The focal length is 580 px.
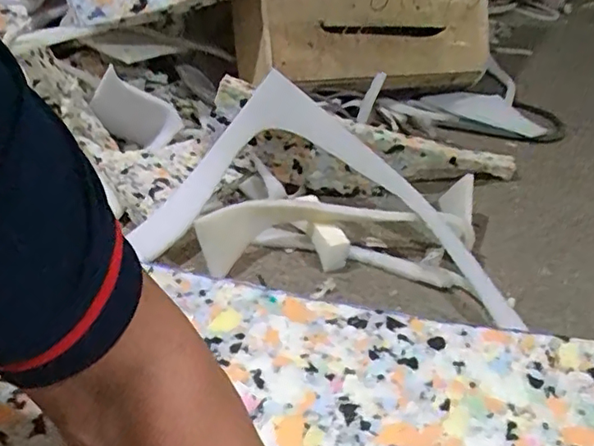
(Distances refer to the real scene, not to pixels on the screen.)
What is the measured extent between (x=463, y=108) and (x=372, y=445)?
915 millimetres

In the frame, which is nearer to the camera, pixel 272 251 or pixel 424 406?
pixel 424 406

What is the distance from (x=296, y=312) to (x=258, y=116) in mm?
367

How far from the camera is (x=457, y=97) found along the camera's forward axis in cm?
121.8

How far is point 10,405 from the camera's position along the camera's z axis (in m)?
0.406

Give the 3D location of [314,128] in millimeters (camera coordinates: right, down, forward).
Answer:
(24, -127, 773)

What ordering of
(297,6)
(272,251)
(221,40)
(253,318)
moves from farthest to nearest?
(221,40) > (297,6) > (272,251) > (253,318)

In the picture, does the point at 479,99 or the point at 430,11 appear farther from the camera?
the point at 479,99

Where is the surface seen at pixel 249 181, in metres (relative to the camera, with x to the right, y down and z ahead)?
(-0.068, -0.060, 0.829)

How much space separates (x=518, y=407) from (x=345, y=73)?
647 millimetres

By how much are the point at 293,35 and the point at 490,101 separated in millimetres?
504

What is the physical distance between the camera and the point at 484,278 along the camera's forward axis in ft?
2.272

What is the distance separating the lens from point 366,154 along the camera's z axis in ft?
2.461

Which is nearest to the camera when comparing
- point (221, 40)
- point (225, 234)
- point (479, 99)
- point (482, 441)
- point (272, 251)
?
point (482, 441)

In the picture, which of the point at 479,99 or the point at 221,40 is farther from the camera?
the point at 479,99

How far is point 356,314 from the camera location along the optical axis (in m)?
0.515

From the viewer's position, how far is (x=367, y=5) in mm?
1003

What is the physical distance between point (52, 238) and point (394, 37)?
88.0cm

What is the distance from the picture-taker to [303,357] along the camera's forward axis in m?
0.474

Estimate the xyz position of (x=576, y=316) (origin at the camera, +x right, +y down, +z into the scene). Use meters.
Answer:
(0.348, 0.116, 0.719)

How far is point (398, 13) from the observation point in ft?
3.364

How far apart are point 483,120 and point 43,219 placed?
1044mm

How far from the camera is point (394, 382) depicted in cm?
46.2
